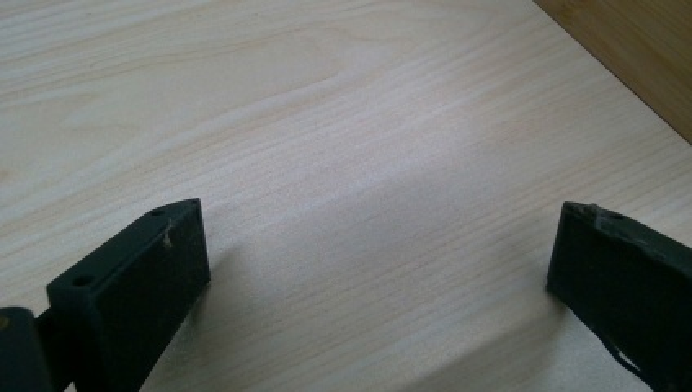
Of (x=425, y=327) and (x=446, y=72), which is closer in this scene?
(x=425, y=327)

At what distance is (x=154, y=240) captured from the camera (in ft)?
0.21

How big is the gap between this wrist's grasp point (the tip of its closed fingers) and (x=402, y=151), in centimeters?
2.4

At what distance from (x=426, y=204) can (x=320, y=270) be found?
3.7 centimetres

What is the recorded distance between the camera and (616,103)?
4.76 inches

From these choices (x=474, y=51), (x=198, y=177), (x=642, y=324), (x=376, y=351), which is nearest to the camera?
(x=642, y=324)

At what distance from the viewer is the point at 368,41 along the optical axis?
136 mm

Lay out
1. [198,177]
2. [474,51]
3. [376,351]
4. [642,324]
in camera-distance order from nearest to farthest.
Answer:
[642,324], [376,351], [198,177], [474,51]

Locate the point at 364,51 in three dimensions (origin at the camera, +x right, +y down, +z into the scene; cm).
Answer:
(0.7, -5.5, 13.4)

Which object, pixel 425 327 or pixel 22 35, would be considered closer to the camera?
pixel 425 327

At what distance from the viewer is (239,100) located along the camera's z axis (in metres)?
0.12

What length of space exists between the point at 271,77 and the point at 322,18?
36mm

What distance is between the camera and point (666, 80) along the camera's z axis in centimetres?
11.2

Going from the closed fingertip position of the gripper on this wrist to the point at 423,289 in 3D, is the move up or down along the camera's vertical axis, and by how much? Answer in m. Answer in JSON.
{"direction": "down", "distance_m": 0.017}

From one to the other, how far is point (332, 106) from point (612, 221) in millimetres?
86

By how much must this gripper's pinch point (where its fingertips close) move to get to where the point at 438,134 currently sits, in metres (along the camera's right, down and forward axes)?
(0.021, -0.028, 0.003)

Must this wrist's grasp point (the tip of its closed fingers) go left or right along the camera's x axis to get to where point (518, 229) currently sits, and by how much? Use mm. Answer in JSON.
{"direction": "right", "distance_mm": 40}

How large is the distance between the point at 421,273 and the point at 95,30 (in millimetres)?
157

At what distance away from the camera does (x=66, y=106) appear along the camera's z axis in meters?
0.12

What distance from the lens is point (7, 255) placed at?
10.0 centimetres

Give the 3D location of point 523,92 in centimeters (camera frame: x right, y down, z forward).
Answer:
(6.2, -3.7, 12.4)

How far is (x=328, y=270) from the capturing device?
0.10 metres

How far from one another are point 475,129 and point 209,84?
9.5 centimetres

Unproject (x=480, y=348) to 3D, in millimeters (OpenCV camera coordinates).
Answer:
(33, 38, 88)

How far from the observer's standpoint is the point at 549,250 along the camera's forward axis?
99 mm

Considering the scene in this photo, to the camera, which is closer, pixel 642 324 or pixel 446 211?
pixel 642 324
